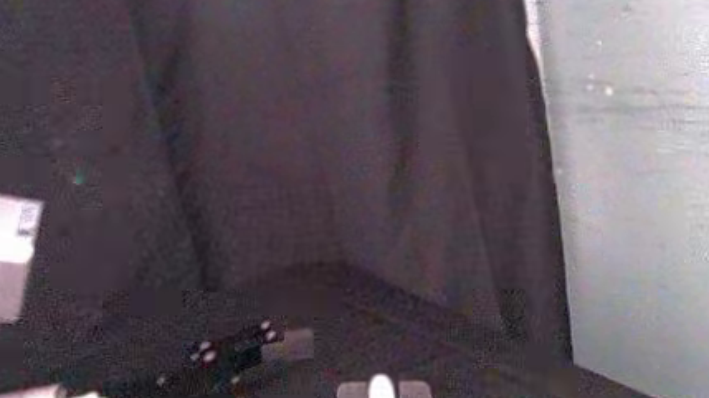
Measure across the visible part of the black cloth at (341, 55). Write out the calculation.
Real span ≈ 48.3 cm
Opposite edges: (151, 87), (524, 26)
Span in pixels = √((524 - 151)² + (87 - 26)²) = 378 px
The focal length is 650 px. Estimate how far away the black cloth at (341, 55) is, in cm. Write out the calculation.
Distance from the camera = focal length × real span / span in pixels = 650 × 48.3 / 378 = 83.1 cm
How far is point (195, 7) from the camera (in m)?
0.788
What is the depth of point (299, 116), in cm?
85.9
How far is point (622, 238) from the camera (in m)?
0.842
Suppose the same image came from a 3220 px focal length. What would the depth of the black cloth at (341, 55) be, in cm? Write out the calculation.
Distance from the camera = focal length × real span / span in pixels = 3220 × 48.3 / 378 = 411.4 cm
